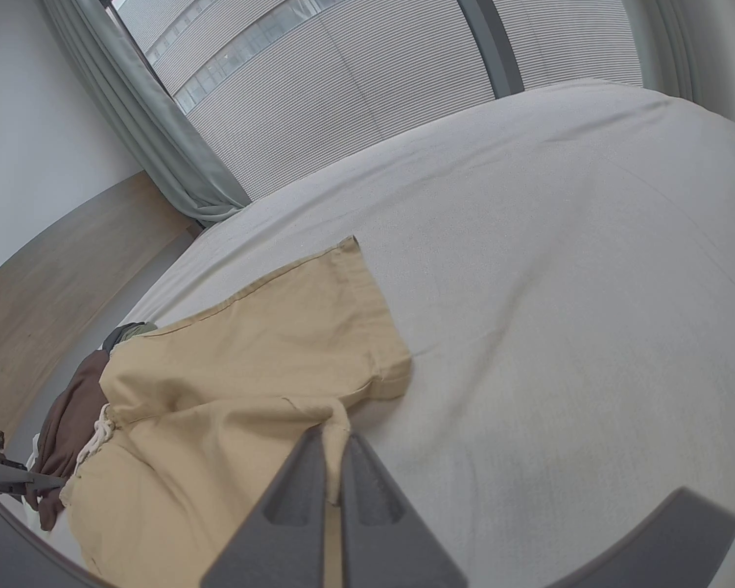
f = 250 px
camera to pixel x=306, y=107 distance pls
around 36.4 inches
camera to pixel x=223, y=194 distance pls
around 41.8 inches
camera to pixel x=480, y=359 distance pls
around 5.8 inches
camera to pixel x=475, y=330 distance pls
around 6.4 inches
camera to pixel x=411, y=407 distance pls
around 5.7 inches
